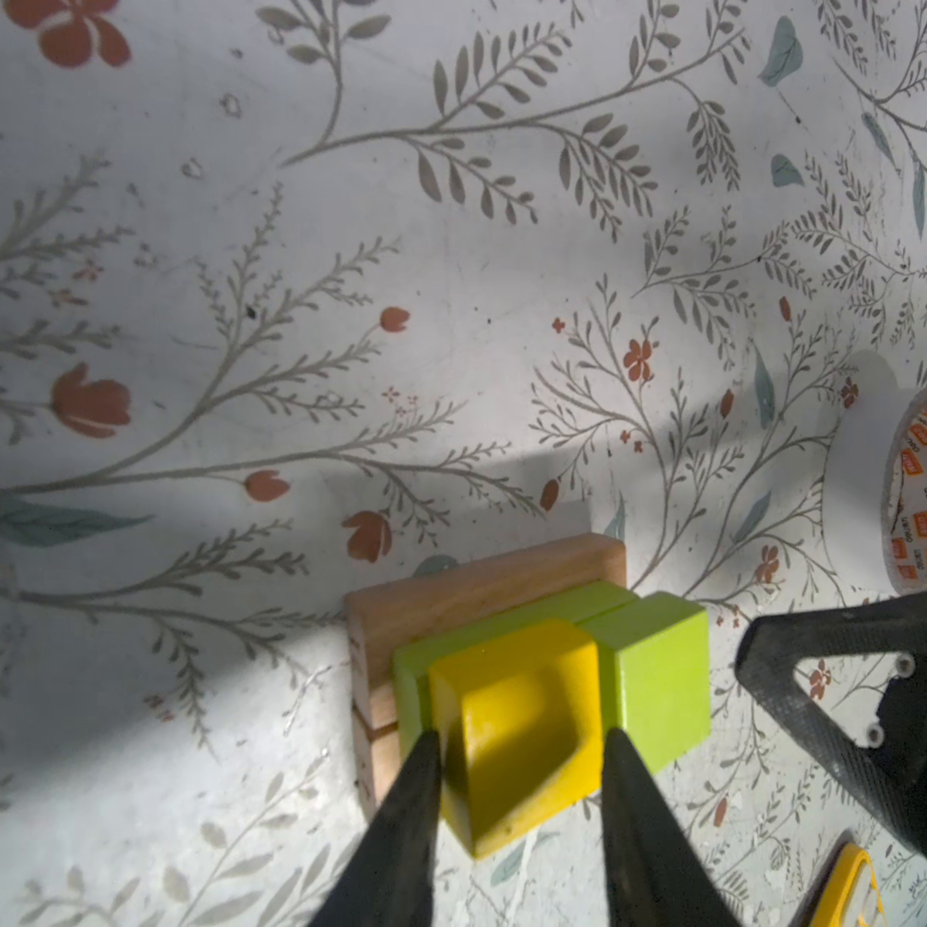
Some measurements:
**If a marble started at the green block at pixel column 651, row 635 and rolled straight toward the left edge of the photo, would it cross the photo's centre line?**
yes

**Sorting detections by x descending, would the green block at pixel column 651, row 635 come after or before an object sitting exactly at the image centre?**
before

